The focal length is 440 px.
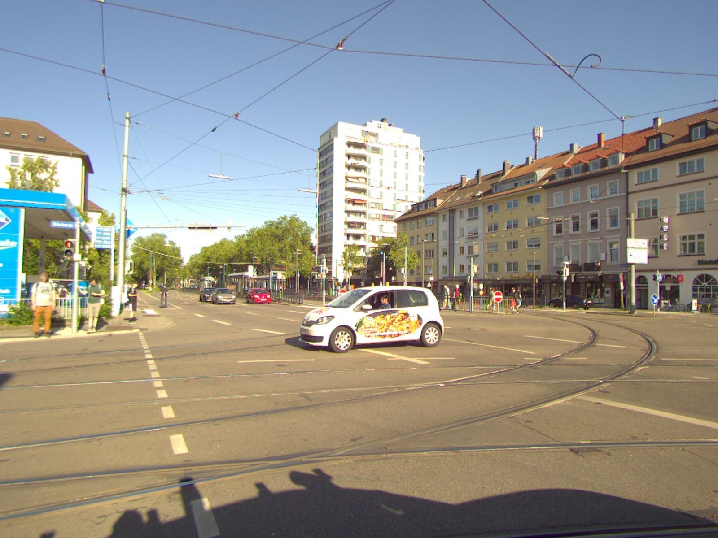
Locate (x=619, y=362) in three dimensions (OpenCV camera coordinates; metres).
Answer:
(5.12, 1.78, 9.00)

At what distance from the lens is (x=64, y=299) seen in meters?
15.9

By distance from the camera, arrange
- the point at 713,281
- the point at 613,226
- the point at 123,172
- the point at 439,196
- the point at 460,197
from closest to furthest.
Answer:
the point at 123,172, the point at 713,281, the point at 613,226, the point at 460,197, the point at 439,196

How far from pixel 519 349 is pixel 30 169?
56270mm

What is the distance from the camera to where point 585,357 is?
9410 millimetres

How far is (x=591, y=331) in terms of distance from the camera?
15.4 metres

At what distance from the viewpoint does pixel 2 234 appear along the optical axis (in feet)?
47.1

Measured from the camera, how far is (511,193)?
202ft

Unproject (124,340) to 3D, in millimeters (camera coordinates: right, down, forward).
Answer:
(-6040, 1775, 11050)

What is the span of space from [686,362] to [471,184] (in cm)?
6653

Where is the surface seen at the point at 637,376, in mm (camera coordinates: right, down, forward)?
(4582, 1710, 7574)

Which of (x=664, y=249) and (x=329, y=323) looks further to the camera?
(x=664, y=249)

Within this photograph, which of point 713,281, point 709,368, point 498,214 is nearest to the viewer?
point 709,368

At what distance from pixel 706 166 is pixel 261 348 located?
156 ft

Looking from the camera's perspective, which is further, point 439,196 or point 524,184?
point 439,196

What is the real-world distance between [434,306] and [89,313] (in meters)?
11.1

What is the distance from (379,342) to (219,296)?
3154cm

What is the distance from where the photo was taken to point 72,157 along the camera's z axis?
53.8 meters

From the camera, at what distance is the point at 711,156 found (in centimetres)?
4158

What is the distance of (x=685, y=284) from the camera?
141ft

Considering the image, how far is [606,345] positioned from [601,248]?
43.9m

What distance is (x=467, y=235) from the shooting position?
226 feet

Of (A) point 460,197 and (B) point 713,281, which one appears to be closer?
(B) point 713,281
